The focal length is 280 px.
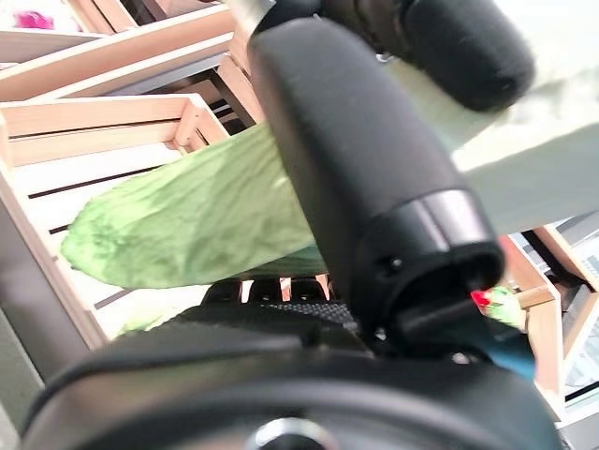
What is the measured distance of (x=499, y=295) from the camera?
1.648ft

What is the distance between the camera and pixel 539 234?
57.3cm

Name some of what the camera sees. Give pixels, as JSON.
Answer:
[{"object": "leaves", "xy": [188, 217]}]

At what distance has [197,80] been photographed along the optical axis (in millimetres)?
568

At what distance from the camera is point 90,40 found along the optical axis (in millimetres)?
451

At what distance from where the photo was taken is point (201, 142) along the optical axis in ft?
1.773

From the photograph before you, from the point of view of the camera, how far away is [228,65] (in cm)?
51.2

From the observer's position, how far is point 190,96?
0.544 meters
